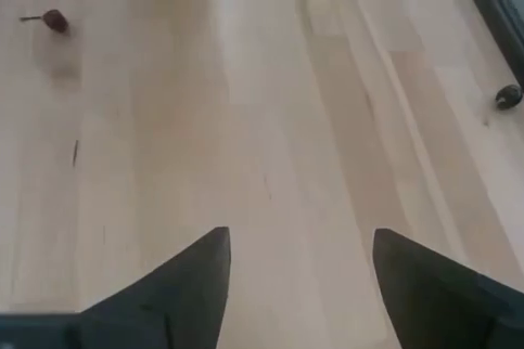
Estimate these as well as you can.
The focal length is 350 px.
The vertical direction in the picture that takes the stemmed red fruit near (53, 17) to the dark fruit near (507, 97) is down.
The horizontal direction the dark fruit near (507, 97) must move in the image to reach the stemmed red fruit near (53, 17) is left.
